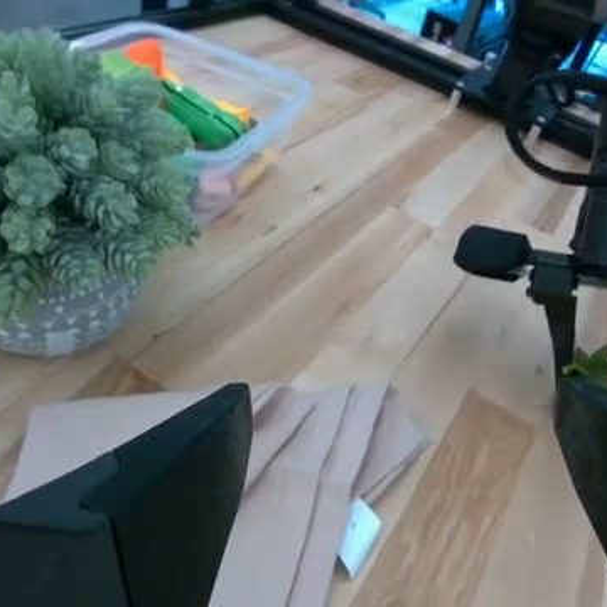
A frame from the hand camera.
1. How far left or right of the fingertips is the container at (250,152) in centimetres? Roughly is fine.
8 cm left.
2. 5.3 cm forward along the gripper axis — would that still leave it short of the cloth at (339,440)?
Yes.
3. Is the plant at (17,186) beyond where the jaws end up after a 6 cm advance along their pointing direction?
Yes.
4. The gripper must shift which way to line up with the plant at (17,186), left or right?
Left.
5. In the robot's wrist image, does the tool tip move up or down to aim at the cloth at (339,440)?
Down.
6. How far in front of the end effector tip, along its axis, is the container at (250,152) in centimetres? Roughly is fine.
Approximately 28 cm.
